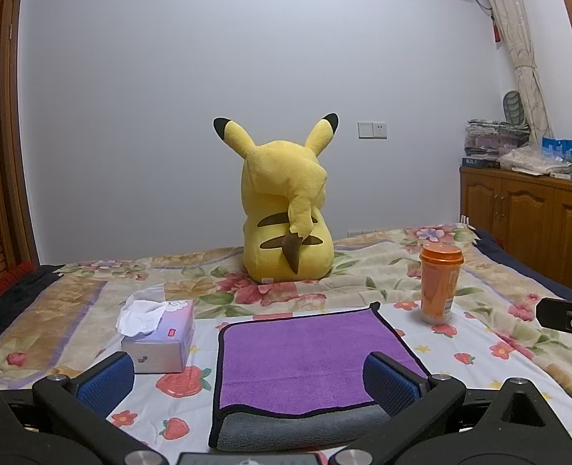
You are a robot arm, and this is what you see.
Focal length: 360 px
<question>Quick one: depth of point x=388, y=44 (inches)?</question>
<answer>around 70.1 inches</answer>
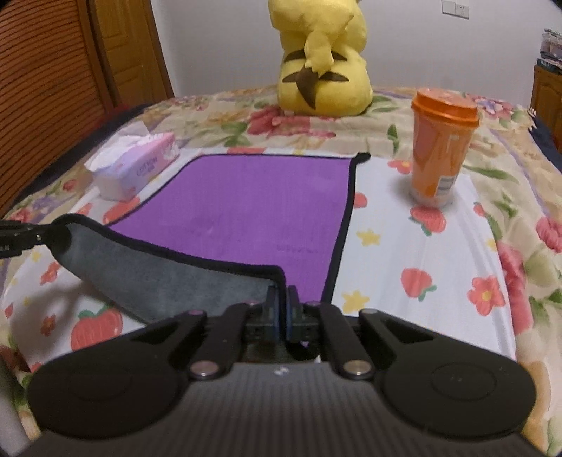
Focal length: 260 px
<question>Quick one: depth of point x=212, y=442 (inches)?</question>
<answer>around 1.3 inches</answer>
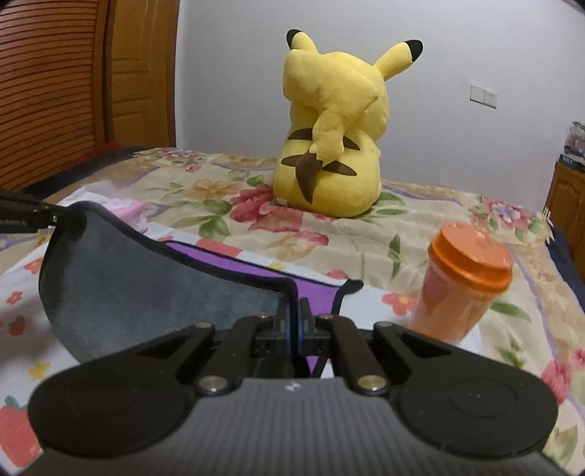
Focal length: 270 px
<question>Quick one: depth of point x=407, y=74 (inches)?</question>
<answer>around 44.7 inches</answer>
